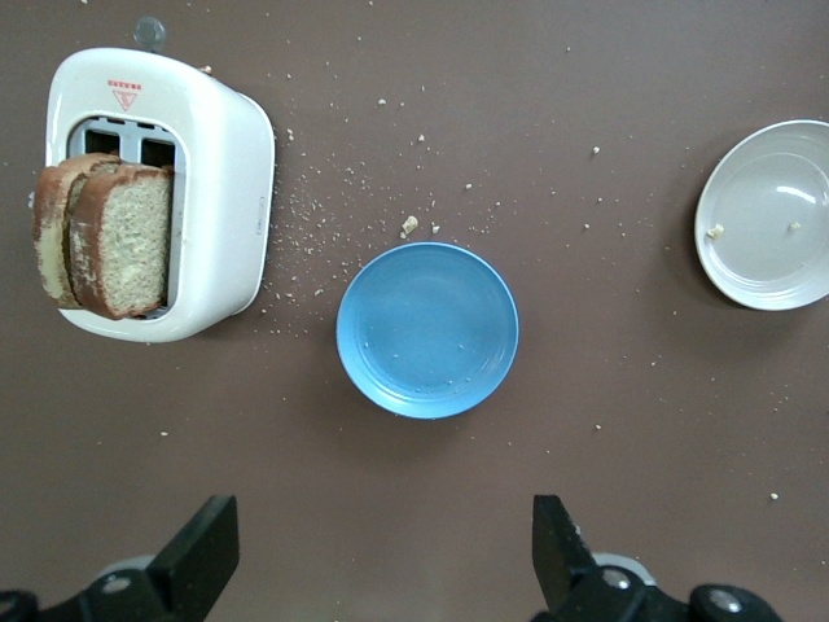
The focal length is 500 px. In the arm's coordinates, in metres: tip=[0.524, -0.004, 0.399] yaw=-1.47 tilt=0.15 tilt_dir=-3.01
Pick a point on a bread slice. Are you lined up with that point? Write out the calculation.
Bread slice: at (119, 230)
Going straight down, the gripper lands at: (407, 287)
Gap right in the picture ≈ -0.189 m
Gap up in the picture ≈ 0.079 m
Picture right, in the arm's axes = (cos(yaw), sin(yaw)) = (cos(-1.47), sin(-1.47)) = (0.101, -0.995)
Picture up, in the arm's axes = (-sin(yaw), cos(yaw)) = (0.995, 0.101)
Move = gap right × picture right + gap up × picture up = -0.189 × (0.101, -0.995) + 0.079 × (0.995, 0.101) = (0.060, 0.196) m
Goal = tip + move = (0.524, -0.004) + (0.060, 0.196) = (0.584, 0.192) m
Length of the move = √(0.060² + 0.196²) = 0.205 m
Lined up (within 0.02 m)? 0.205 ≥ 0.02, so no
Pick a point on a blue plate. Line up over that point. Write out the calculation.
Blue plate: at (428, 320)
Going straight down, the gripper lands at: (407, 287)
Gap right in the picture ≈ 0.023 m
Gap up in the picture ≈ -0.039 m
Picture right, in the arm's axes = (cos(yaw), sin(yaw)) = (cos(-1.47), sin(-1.47)) = (0.101, -0.995)
Picture up, in the arm's axes = (-sin(yaw), cos(yaw)) = (0.995, 0.101)
Move = gap right × picture right + gap up × picture up = 0.023 × (0.101, -0.995) + (-0.039) × (0.995, 0.101) = (-0.036, -0.027) m
Goal = tip + move = (0.524, -0.004) + (-0.036, -0.027) = (0.488, -0.031) m
Length of the move = √((-0.036)² + (-0.027)²) = 0.045 m
Lined up to begin with (within 0.02 m)? 0.045 ≥ 0.02, so no
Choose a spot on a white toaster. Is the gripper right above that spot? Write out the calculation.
White toaster: at (148, 106)
Going straight down, the gripper lands at: (407, 287)
Gap right in the picture ≈ -0.183 m
Gap up in the picture ≈ 0.165 m
Picture right, in the arm's axes = (cos(yaw), sin(yaw)) = (cos(-1.47), sin(-1.47)) = (0.101, -0.995)
Picture up, in the arm's axes = (-sin(yaw), cos(yaw)) = (0.995, 0.101)
Move = gap right × picture right + gap up × picture up = -0.183 × (0.101, -0.995) + 0.165 × (0.995, 0.101) = (0.146, 0.199) m
Goal = tip + move = (0.524, -0.004) + (0.146, 0.199) = (0.670, 0.195) m
Length of the move = √(0.146² + 0.199²) = 0.247 m
Lined up (within 0.02 m)? 0.247 ≥ 0.02, so no
